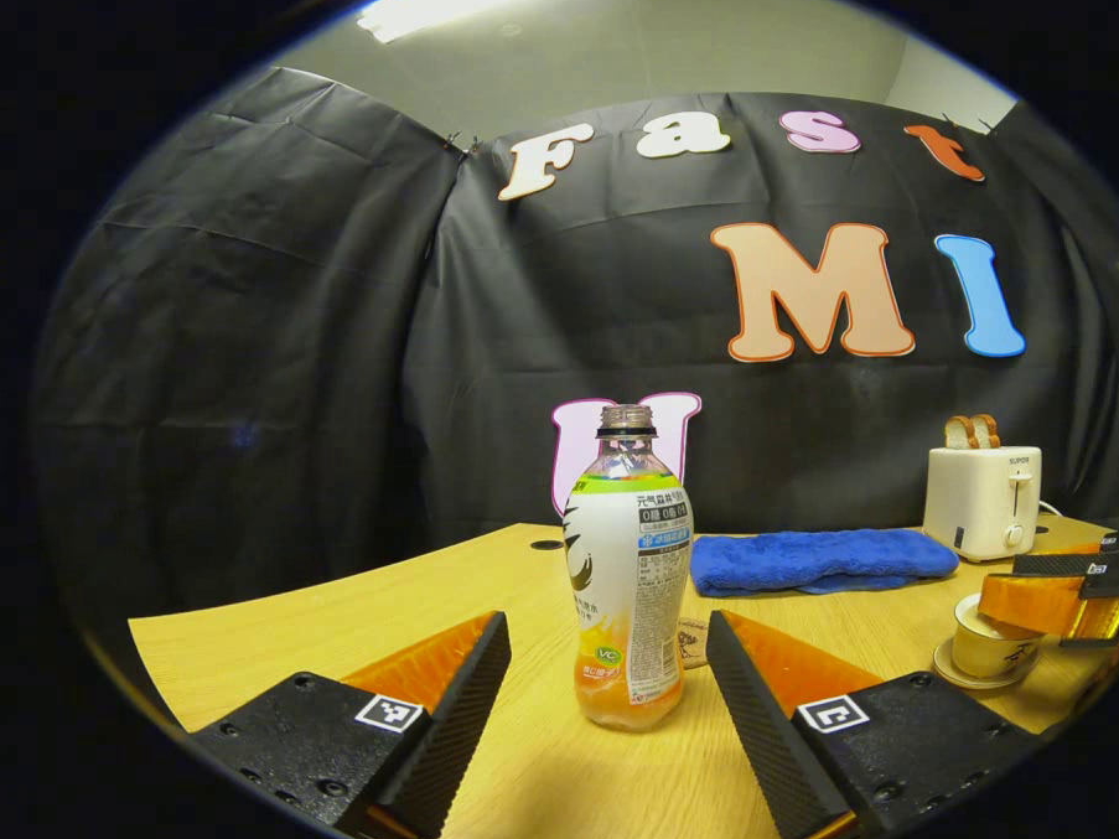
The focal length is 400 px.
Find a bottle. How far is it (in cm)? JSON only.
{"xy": [626, 513], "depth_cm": 15.2}
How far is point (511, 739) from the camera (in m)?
0.160
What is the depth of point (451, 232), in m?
0.788
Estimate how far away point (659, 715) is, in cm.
16.6
